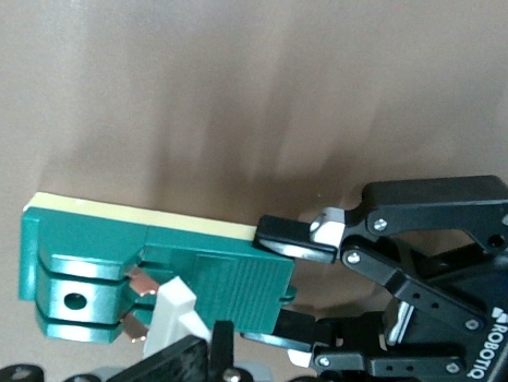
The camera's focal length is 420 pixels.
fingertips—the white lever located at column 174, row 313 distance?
1.0 in
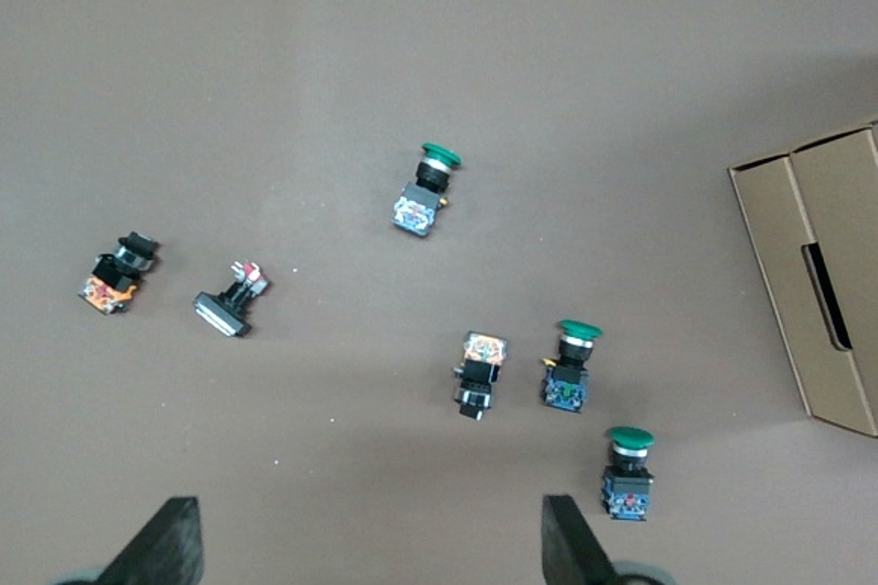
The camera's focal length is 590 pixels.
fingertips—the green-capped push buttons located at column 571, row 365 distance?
15.5 in
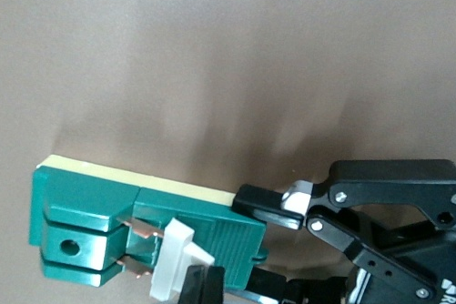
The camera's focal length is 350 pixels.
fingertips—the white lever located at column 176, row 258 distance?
0.8 in
